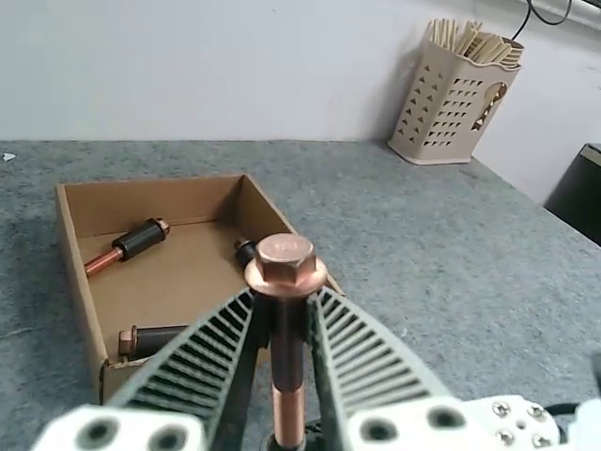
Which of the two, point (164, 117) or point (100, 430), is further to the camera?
point (164, 117)

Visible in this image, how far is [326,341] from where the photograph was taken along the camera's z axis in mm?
96

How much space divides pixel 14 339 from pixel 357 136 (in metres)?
0.510

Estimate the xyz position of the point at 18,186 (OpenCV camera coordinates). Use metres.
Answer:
(-0.238, -0.033, 0.358)

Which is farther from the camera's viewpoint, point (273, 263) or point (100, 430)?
point (273, 263)

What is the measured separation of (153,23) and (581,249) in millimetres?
584

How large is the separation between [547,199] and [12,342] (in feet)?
3.980

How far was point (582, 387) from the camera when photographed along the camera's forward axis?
352mm

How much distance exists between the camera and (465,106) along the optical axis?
0.626 metres

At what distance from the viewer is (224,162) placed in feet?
1.580

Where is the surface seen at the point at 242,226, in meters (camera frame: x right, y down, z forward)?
(-0.052, 0.002, 0.384)

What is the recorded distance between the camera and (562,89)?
2.781 ft

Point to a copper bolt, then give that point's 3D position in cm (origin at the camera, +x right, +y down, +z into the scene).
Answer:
(286, 272), at (-0.3, 1.2, 10.6)

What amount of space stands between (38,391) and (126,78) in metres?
0.306

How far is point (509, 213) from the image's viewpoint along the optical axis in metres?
0.594

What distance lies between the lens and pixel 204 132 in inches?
19.85

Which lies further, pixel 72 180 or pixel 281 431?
pixel 72 180

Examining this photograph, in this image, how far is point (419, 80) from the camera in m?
0.615
